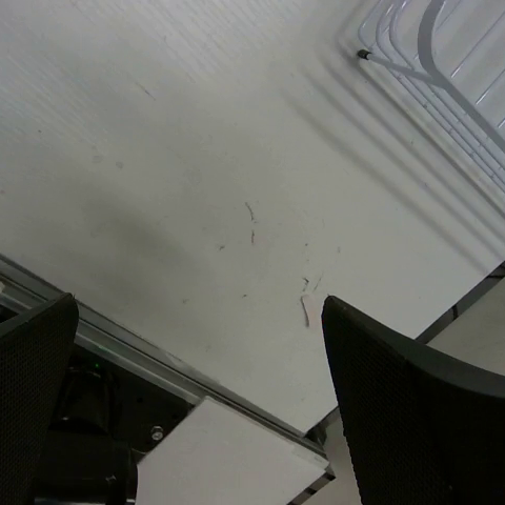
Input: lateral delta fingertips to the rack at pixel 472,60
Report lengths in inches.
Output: Right by 7.5 inches
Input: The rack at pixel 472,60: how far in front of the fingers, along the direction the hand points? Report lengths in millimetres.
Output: 219 millimetres
